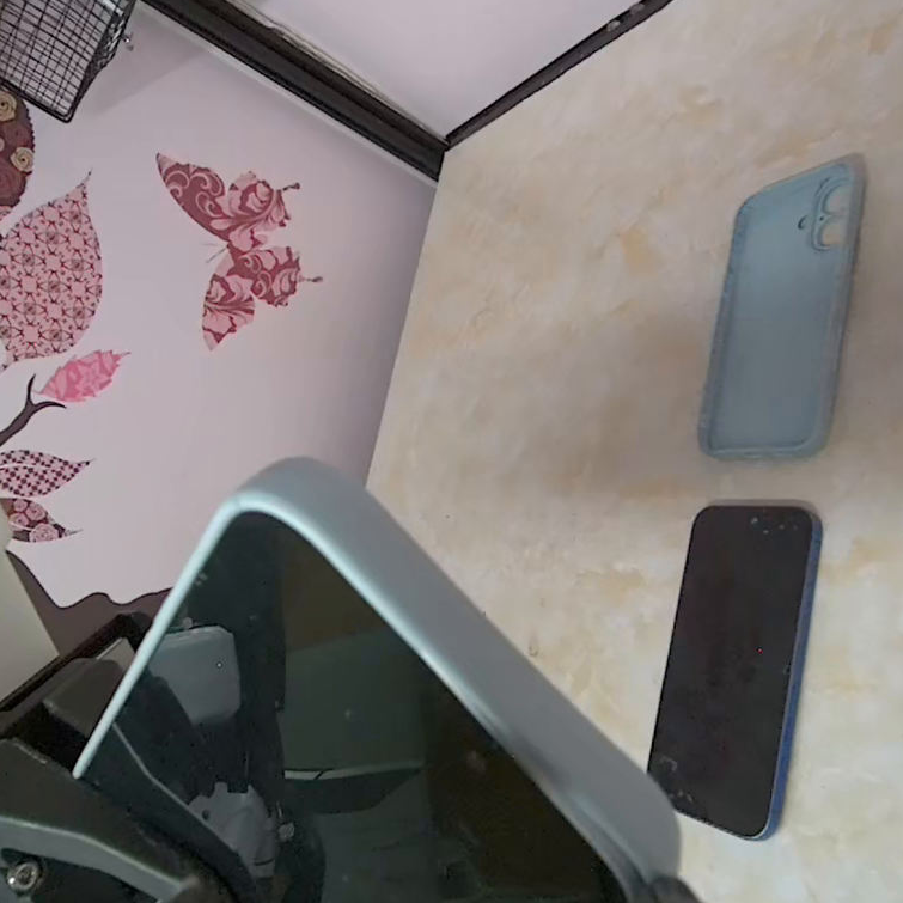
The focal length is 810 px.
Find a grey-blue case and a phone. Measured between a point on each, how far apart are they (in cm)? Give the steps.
Grey-blue case: at (772, 385), depth ≈ 42.8 cm
Phone: at (748, 579), depth ≈ 40.0 cm
Difference across the image ≈ 9.6 cm
Depth difference = 42.8 - 40.0 = 2.8 cm
Straight-line distance = √(difference across the image² + depth difference²) = √(9.6² + 2.8²) = 10.0 cm
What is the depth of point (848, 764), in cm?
34.1
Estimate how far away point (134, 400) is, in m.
0.749
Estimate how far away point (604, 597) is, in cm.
48.7
